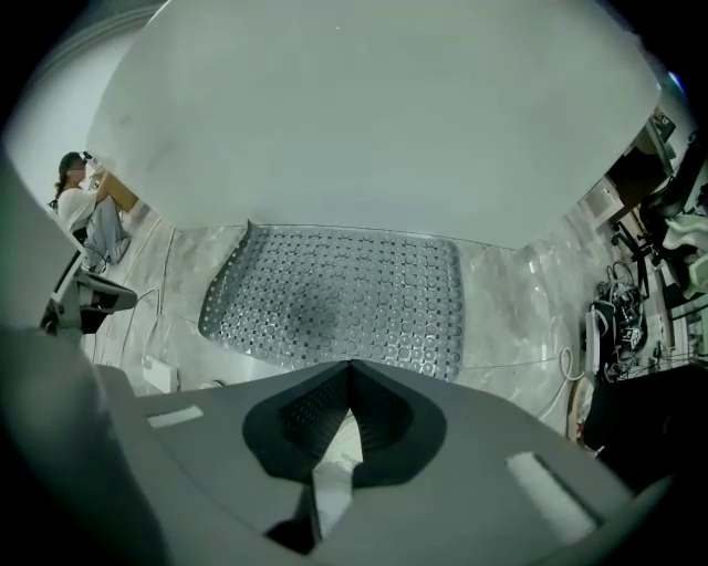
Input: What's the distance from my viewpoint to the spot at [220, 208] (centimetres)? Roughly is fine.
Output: 40
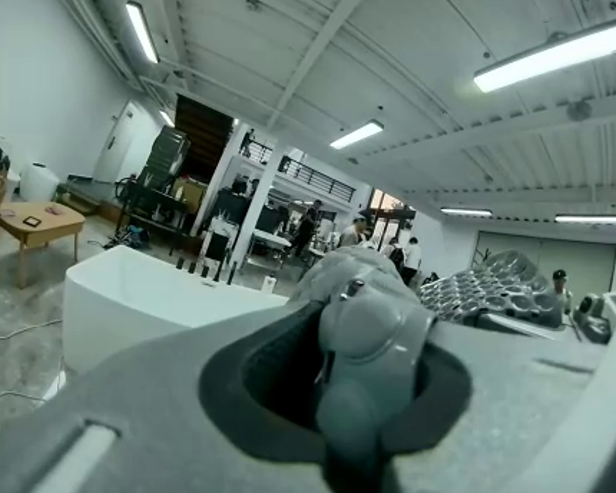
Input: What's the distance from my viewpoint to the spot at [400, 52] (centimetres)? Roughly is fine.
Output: 119
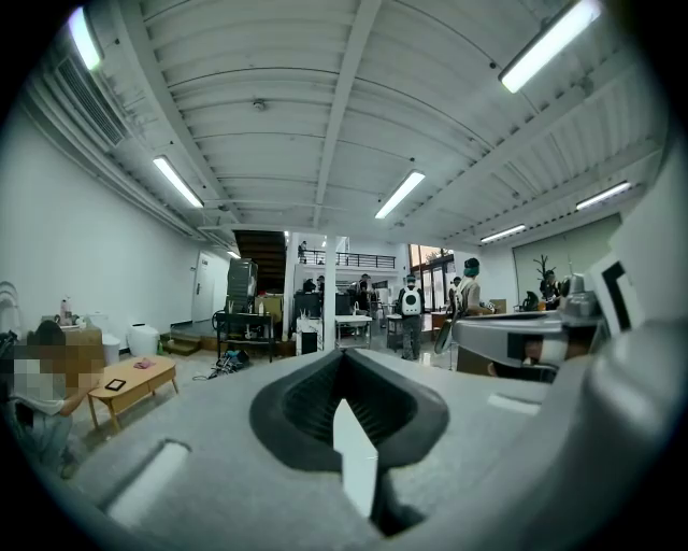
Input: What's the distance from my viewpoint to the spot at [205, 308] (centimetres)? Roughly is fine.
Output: 385
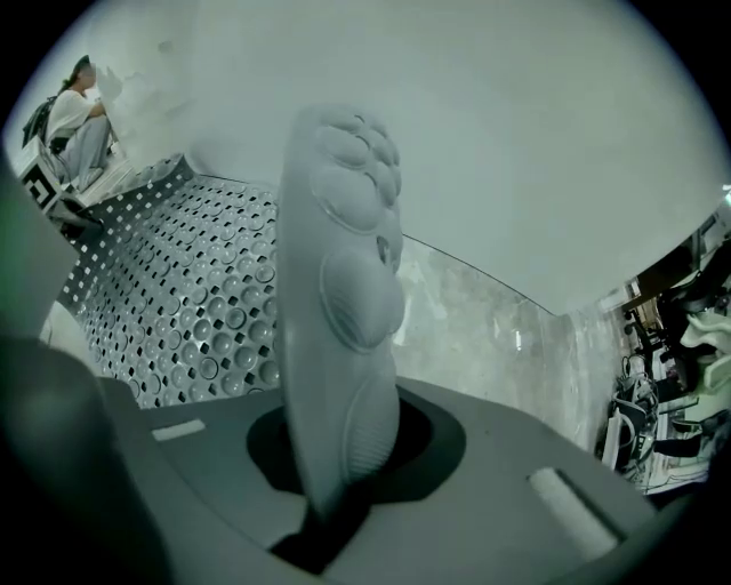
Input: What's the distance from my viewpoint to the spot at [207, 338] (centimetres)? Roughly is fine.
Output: 13
